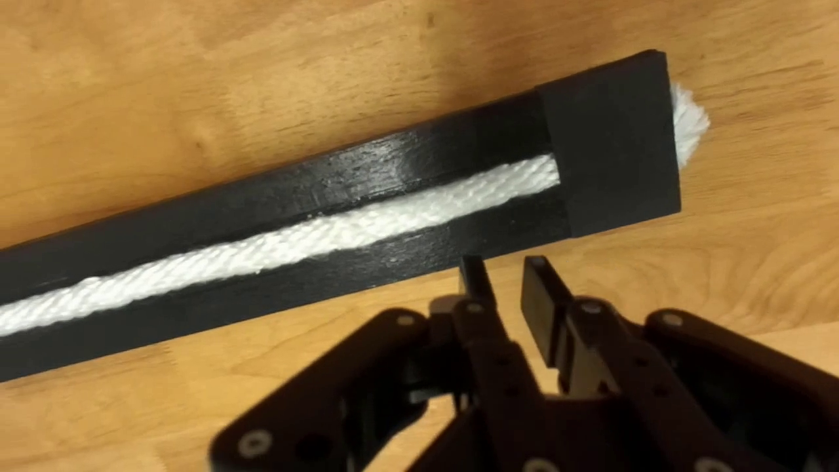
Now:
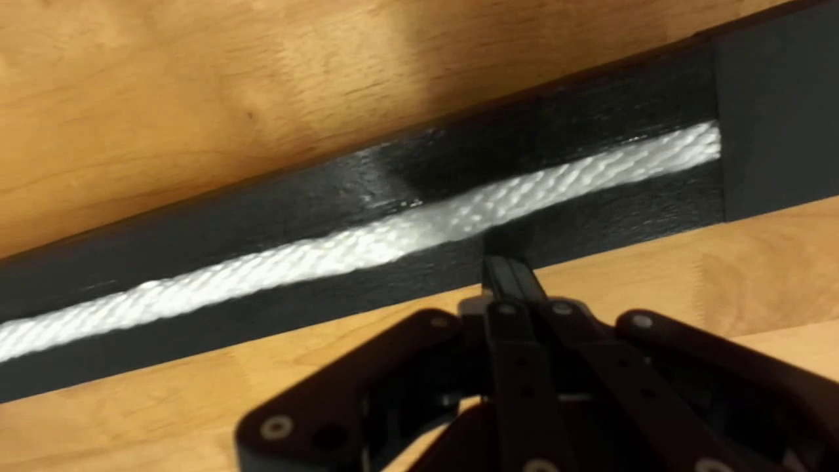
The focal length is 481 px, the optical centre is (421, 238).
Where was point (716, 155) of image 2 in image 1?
[556, 181]
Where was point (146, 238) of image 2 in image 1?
[94, 241]
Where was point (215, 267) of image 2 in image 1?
[149, 263]
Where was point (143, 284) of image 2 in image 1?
[86, 279]
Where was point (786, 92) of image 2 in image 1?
[602, 137]
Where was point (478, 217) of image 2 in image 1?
[370, 231]
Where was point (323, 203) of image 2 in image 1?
[243, 215]
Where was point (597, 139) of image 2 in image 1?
[460, 169]
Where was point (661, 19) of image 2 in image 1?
[530, 80]
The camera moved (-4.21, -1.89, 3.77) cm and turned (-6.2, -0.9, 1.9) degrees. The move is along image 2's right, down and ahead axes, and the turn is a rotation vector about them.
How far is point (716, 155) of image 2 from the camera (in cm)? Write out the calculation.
In image 1: (556, 181)
Lens distortion: small
Without the rotation = (556, 181) rotated by (6.2, 0.9, -1.9) degrees = (564, 122)
Parallax in x = 564 - 716 = -152 px
Pixels from centre = 564 - 421 = 143 px
Depth = (focal length · move right - pixels from centre · move ahead) / parallax = (481 · (-4.21) - 143 · 3.77) / (-152) = (-2025.01 - 539.11) / (-152) = -2564.12 / (-152) = 16.9 cm
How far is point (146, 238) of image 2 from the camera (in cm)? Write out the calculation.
In image 1: (94, 241)
Lens distortion: small
Without the rotation = (94, 241) rotated by (6.2, 0.9, -1.9) degrees = (103, 200)
Parallax in x = 103 - 146 = -43 px
Pixels from centre = 103 - 421 = -318 px
Depth = (focal length · move right - pixels from centre · move ahead) / parallax = (481 · (-4.21) - (-318) · 3.77) / (-43) = (-2025.01 - (-1198.86)) / (-43) = -826.15 / (-43) = 19.2 cm
